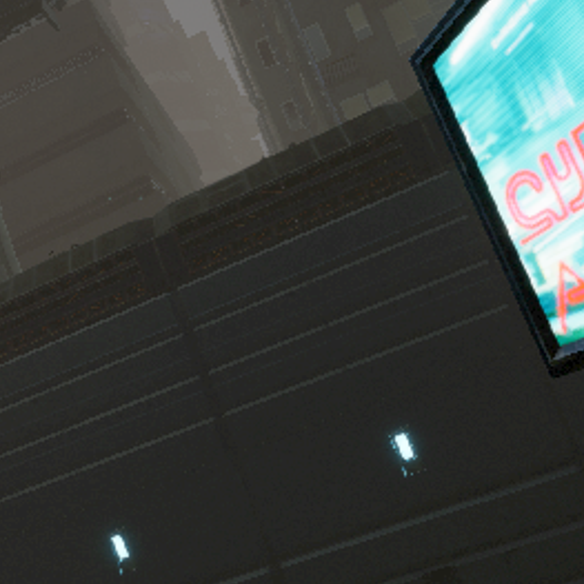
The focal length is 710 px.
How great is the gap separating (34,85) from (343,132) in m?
18.8

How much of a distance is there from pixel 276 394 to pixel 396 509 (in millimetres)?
3202

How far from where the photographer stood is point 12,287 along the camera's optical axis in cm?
1611

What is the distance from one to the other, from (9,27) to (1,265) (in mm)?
7124

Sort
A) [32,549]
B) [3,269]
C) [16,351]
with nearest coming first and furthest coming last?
[32,549] < [16,351] < [3,269]

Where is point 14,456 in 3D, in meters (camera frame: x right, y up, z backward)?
(-6.10, -3.62, -14.55)

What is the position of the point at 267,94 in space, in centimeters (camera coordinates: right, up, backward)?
(-126, 801, -3084)

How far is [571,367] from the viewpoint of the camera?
9.86 ft

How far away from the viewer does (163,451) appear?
46.7 feet

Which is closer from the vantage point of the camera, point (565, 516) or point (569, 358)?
point (569, 358)

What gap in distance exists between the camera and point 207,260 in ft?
50.4

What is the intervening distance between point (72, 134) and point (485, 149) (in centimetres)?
2836

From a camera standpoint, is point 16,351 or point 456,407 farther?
point 16,351

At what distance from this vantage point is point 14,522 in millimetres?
14283

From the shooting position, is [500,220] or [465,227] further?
[465,227]

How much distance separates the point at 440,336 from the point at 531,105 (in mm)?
11417

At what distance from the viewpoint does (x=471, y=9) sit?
303cm

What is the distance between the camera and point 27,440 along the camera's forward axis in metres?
14.8

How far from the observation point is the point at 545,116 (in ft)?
9.41

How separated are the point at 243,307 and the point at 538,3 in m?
12.2

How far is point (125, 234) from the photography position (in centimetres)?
1603

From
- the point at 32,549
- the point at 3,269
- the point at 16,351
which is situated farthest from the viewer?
the point at 3,269

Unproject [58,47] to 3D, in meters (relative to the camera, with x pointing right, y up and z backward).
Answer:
(-9.54, 9.69, -28.83)
